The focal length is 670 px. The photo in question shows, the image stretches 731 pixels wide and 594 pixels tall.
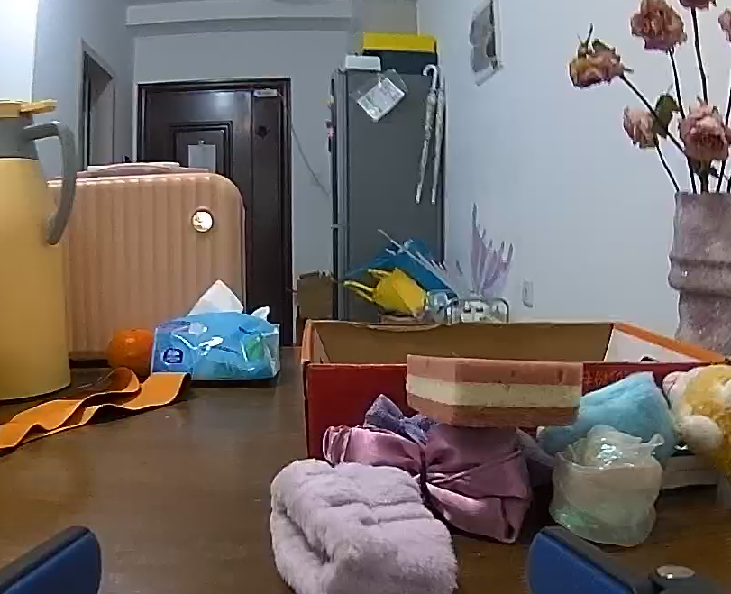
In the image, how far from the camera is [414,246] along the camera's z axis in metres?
3.17

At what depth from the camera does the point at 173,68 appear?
4.88 metres

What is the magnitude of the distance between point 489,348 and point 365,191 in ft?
9.17

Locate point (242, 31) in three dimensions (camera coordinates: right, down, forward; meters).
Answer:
(-0.917, -2.081, 4.910)

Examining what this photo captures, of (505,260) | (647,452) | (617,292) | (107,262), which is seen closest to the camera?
(647,452)

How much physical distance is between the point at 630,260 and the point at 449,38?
79.83 inches

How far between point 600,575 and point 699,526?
0.918 feet

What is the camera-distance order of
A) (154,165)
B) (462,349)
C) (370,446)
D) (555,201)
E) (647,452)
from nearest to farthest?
(647,452) < (370,446) < (462,349) < (154,165) < (555,201)

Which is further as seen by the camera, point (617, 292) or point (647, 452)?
point (617, 292)

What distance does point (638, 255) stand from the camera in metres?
1.54

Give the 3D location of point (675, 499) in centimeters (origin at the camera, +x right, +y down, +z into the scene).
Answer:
(19.5, 12.1, 37.4)

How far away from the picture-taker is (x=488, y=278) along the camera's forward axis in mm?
2738

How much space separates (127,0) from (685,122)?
15.202 ft

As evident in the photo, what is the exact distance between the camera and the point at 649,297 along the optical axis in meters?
1.49

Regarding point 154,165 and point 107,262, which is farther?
point 154,165

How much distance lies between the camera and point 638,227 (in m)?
1.54

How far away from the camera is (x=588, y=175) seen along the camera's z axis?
5.920ft

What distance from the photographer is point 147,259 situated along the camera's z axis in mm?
786

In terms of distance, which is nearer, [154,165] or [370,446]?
[370,446]

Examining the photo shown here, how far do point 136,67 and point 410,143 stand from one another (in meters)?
2.64

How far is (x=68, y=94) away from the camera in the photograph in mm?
3281

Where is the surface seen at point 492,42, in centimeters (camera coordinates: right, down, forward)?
(51.4, -102.0, 253.2)

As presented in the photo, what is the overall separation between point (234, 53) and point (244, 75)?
0.645ft
